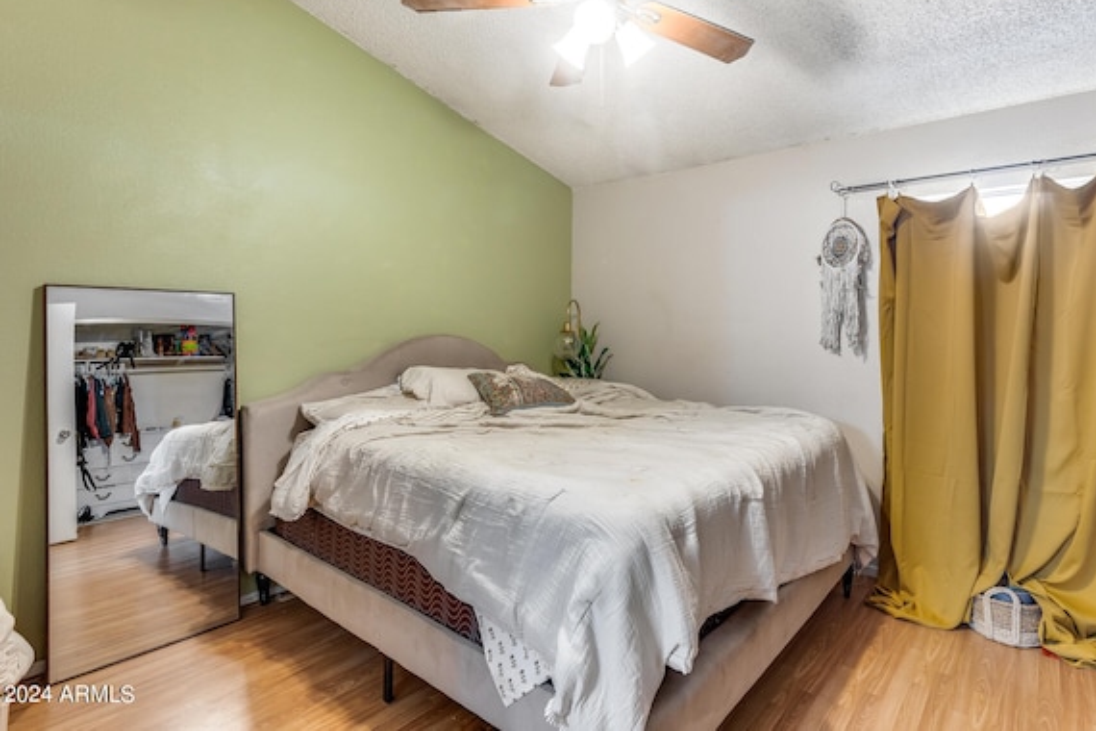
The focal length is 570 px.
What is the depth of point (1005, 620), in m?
2.307
